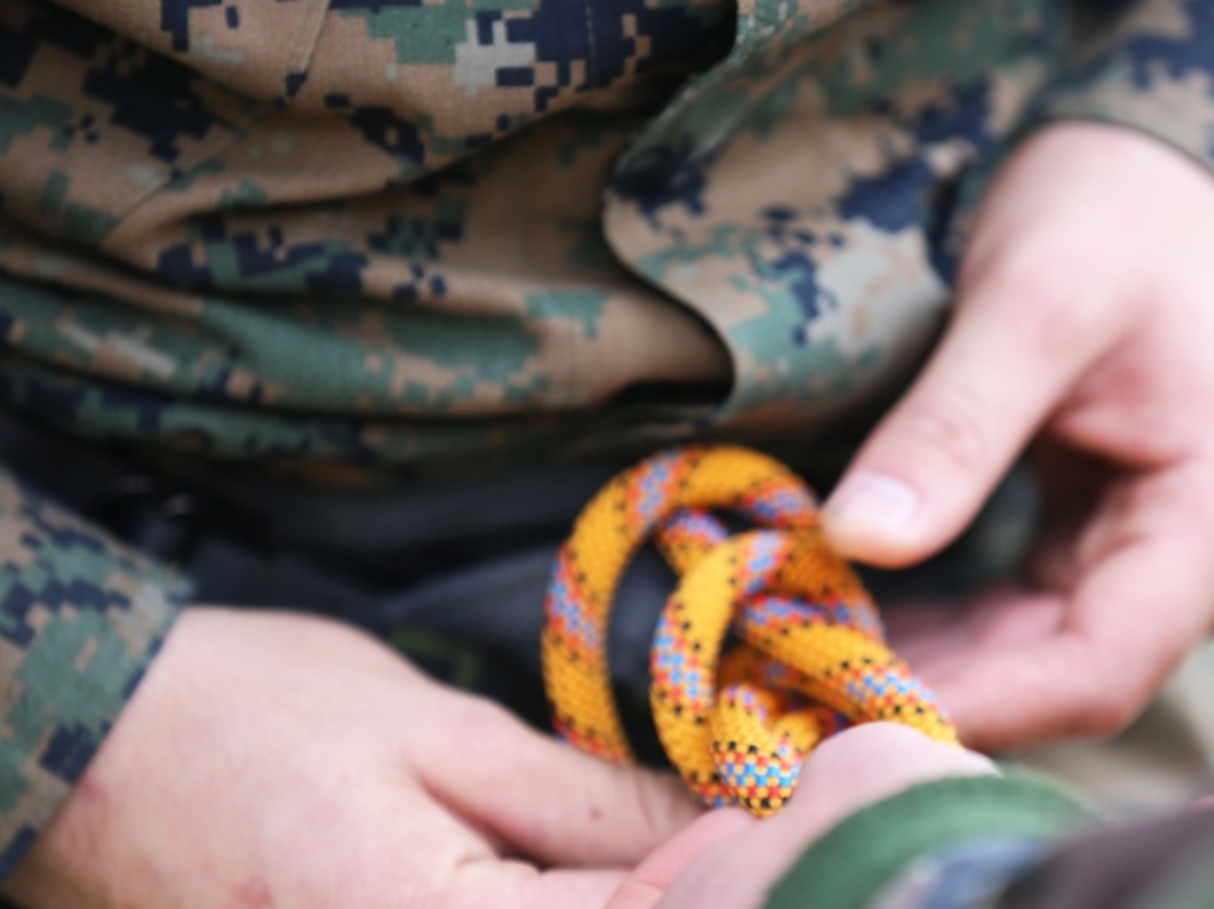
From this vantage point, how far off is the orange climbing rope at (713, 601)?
I'd say 44.6 centimetres.
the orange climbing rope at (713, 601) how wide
Approximately 8.5 centimetres.
